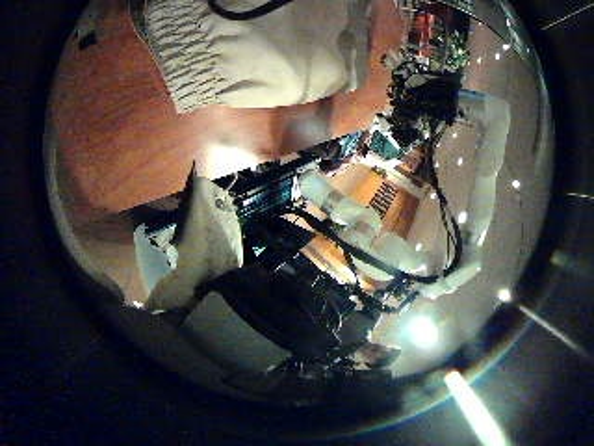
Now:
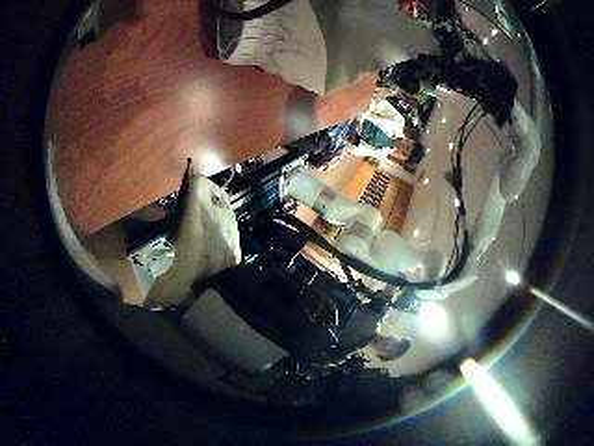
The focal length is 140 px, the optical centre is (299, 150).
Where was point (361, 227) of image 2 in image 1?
[364, 226]
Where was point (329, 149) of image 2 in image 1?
[339, 157]
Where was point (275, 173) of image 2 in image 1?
[290, 173]
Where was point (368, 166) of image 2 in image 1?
[375, 176]
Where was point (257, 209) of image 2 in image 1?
[271, 204]
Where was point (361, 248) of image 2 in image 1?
[363, 243]
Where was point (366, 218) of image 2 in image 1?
[369, 218]
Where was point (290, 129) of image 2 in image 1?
[305, 135]
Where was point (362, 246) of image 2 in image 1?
[365, 242]
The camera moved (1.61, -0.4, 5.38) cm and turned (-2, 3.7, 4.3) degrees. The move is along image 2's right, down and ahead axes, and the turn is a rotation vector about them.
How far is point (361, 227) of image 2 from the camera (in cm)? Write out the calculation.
In image 1: (364, 226)
Lens distortion: too large to triangulate
Depth by eye ≈ 31.9 cm
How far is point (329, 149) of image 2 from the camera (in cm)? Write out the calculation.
In image 1: (339, 157)
Lens distortion: small
Corrected for the turn = (339, 157) rotated by (2, -3.7, -4.3) degrees = (330, 149)
Shift in x = 330 - 329 = 1 px, too small to triangulate
Depth by eye ≈ 92.2 cm
